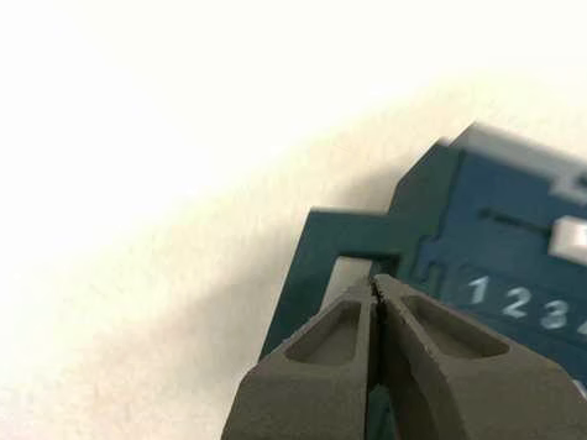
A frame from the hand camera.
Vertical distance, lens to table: 277 millimetres
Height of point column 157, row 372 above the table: 0 millimetres
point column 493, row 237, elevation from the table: 88 millimetres
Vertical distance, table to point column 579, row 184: 87 millimetres
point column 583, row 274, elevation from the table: 88 millimetres
